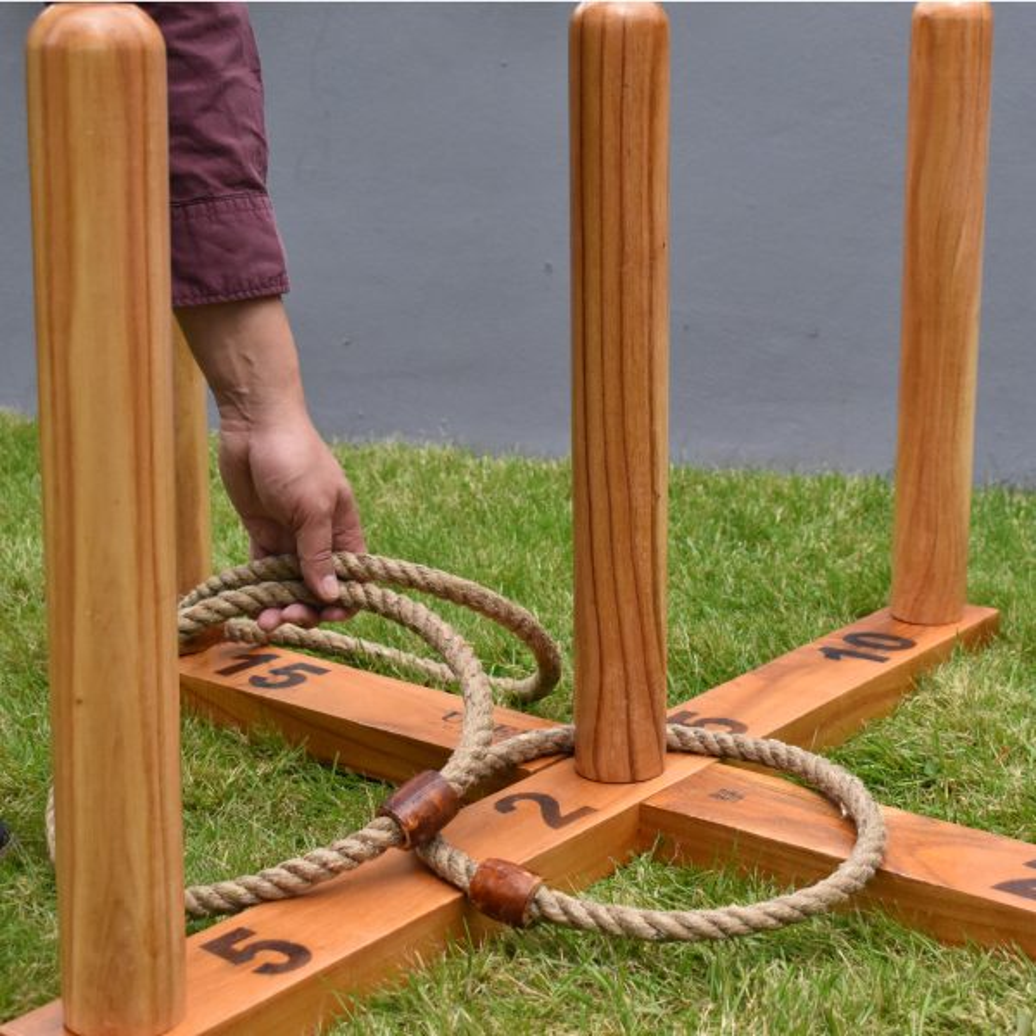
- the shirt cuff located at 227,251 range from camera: 6.2 feet.
